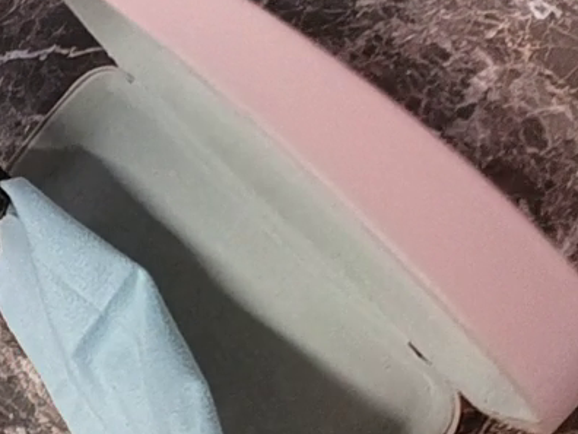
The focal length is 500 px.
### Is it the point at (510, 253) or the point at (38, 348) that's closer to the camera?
the point at (510, 253)

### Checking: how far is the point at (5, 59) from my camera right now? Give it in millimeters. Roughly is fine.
roughly 202 mm

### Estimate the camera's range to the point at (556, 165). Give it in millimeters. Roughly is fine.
roughly 133 mm

